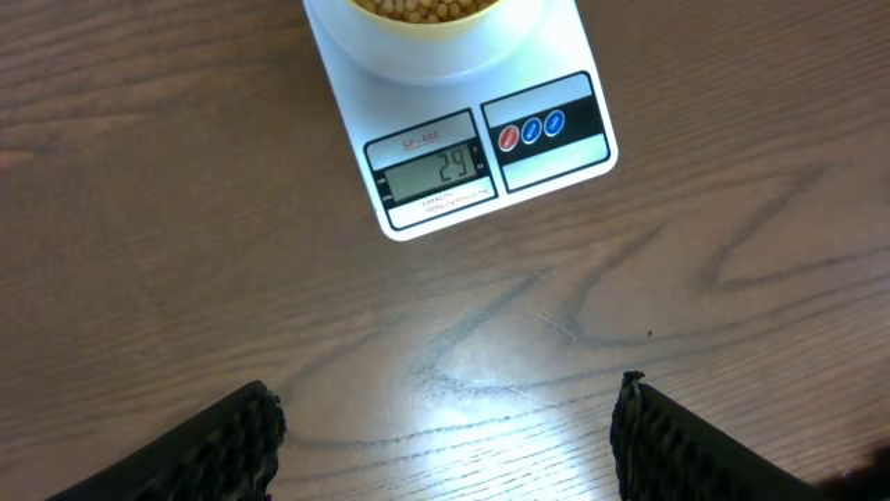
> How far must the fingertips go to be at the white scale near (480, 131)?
My estimate: 202 millimetres.
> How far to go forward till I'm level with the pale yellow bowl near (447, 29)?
That'd be 161 millimetres.
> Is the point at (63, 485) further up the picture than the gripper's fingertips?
No.
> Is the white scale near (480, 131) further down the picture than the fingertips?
No.
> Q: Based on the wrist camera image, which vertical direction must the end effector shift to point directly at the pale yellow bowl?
Up, as the camera sees it.
